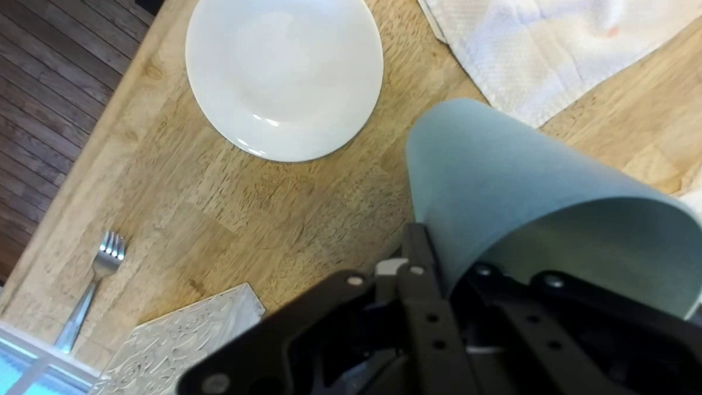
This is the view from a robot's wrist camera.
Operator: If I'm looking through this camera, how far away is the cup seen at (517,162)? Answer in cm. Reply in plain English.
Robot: The depth of the cup seen at (517,162) is 14.0 centimeters.
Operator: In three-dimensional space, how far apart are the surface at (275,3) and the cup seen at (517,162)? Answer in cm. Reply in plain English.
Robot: In the real scene, the surface at (275,3) and the cup seen at (517,162) are separated by 30.7 centimeters, point to point.
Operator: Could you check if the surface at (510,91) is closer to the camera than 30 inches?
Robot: Yes
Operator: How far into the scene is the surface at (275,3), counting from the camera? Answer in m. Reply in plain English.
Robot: Looking through the camera, the surface at (275,3) is about 0.375 meters away.
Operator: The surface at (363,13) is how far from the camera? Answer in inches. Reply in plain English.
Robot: From where the picture was taken, the surface at (363,13) is about 14.6 inches away.
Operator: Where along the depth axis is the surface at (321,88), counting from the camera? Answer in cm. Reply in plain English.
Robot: The distance from the camera to the surface at (321,88) is 39.9 centimeters.
